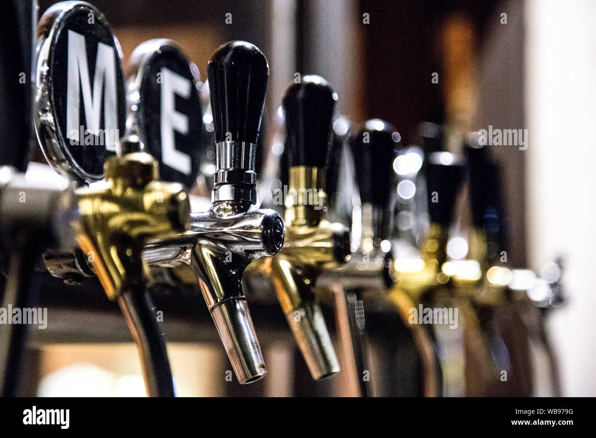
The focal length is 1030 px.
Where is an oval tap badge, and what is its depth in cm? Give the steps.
Location: (167, 108)
Endpoints: (152, 39), (182, 183)
Span in pixels = √((182 − 152)² + (183 − 39)²) = 147 px
Actual span ≈ 9.4 cm
Depth = focal length × actual span / span in pixels = 1030 × 9.4 / 147 = 65.9 cm
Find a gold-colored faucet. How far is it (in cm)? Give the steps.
Location: (124, 245)
Endpoints: (122, 156), (149, 394)
Span in pixels = √((149 − 122)² + (394 − 156)²) = 240 px
Actual span ≈ 11.6 cm
Depth = focal length × actual span / span in pixels = 1030 × 11.6 / 240 = 49.8 cm
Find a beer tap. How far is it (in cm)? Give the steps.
Location: (230, 208)
Endpoints: (237, 41), (240, 382)
Span in pixels = √((240 − 237)² + (382 − 41)²) = 341 px
Actual span ≈ 18.1 cm
Depth = focal length × actual span / span in pixels = 1030 × 18.1 / 341 = 54.7 cm
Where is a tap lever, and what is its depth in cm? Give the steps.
Location: (238, 91)
Endpoints: (236, 140), (239, 41)
Span in pixels = √((239 − 236)² + (140 − 41)²) = 99 px
Actual span ≈ 5.3 cm
Depth = focal length × actual span / span in pixels = 1030 × 5.3 / 99 = 55.1 cm
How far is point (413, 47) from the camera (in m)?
1.270
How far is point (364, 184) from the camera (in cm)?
74.6
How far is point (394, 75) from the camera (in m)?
1.206
